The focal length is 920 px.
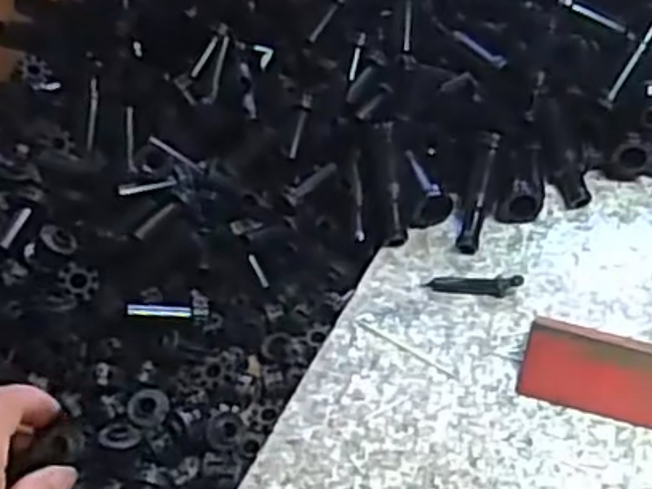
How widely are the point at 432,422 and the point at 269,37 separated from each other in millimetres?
276

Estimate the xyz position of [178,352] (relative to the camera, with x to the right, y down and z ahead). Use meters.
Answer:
(-0.071, 0.055, 0.478)

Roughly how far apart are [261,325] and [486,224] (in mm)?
138

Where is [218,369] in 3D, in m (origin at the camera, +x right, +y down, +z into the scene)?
(-0.050, 0.062, 0.461)

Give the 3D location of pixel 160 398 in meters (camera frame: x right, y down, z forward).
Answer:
(-0.076, 0.075, 0.457)

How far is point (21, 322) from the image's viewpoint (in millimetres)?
466

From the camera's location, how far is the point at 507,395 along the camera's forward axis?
43.7 centimetres

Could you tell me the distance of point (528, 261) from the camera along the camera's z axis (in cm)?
49.8

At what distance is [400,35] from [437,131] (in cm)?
6.6

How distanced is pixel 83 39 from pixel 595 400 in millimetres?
377

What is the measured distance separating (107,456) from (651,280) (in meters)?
0.289

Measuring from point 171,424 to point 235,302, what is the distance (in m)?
0.080

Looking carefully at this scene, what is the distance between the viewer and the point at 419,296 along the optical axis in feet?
1.590

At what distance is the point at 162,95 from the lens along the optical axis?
591mm

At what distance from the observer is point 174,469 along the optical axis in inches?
16.98

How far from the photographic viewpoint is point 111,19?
0.607m

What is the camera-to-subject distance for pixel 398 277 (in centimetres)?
49.5

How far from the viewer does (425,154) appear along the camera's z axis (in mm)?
528
